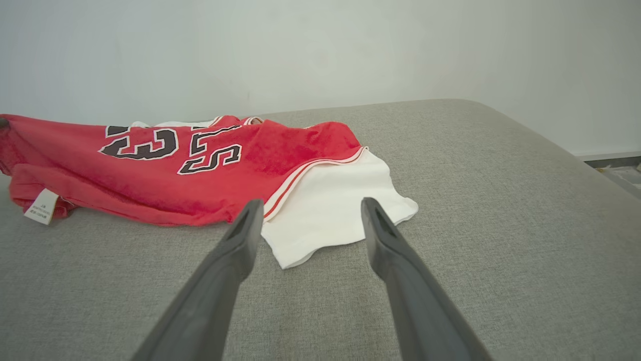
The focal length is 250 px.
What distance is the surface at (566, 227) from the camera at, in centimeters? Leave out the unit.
21.2

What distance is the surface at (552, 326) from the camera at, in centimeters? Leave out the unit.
15.8

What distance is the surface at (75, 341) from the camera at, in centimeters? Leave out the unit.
16.9

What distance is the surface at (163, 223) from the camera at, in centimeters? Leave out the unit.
23.3

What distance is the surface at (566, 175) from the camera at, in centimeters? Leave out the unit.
26.7

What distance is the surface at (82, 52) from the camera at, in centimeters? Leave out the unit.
52.5

